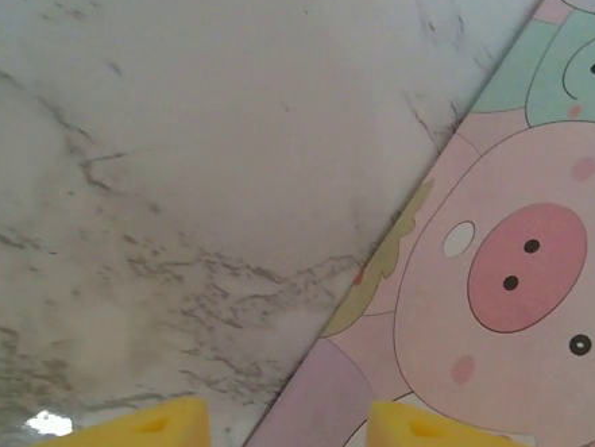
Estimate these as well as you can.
Please tell me the depth of point column 565, row 393 as seen from the camera. Round it. Answer: 9 centimeters
How far off is point column 351, row 116 from whoever took this picture? Round it. Answer: 12 centimeters
depth from camera for point column 7, row 70
Round it. Answer: 8 centimeters
Compute the depth of point column 420, row 420 in camera coordinates. Round it. Answer: 8 centimeters
Is the distance from the camera to point column 406, row 207 smaller than the distance from the camera to point column 240, row 193? True or false? Answer: False
How far is it from point column 420, row 420 over to point column 406, row 207? Round it. Answer: 6 centimeters
Quick one: depth of point column 409, row 14? Round it. Answer: 12 centimeters
What's the 3D distance point column 240, row 193 to point column 351, row 116? Round it. Answer: 3 centimeters
